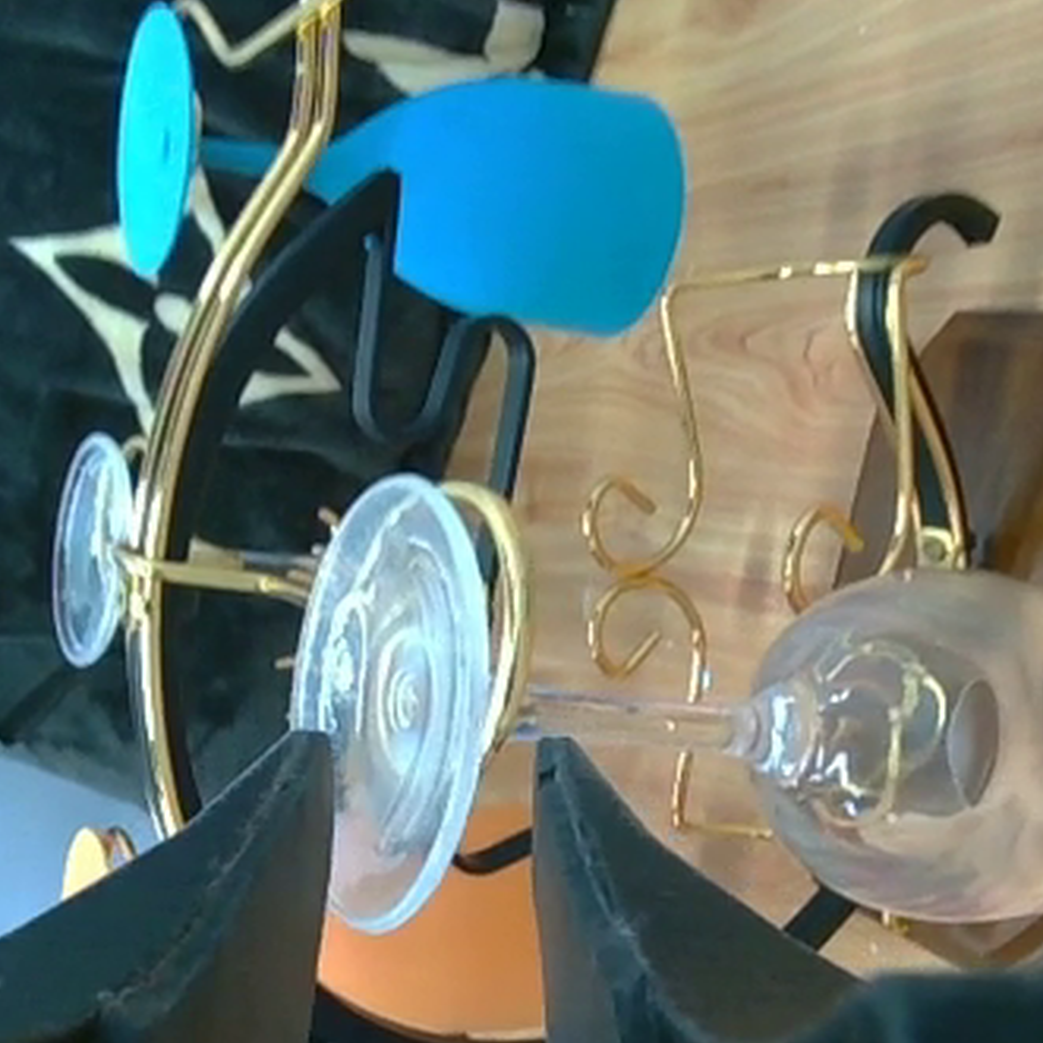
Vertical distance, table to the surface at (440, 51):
8.7 cm.
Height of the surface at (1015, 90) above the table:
0.0 cm.
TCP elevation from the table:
29.1 cm.
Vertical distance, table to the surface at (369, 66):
12.2 cm.
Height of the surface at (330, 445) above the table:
9.5 cm.
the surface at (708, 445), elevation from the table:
0.0 cm.
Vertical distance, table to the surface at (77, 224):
23.8 cm.
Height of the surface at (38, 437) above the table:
23.8 cm.
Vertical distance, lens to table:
36.5 cm.
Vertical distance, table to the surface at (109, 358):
21.3 cm.
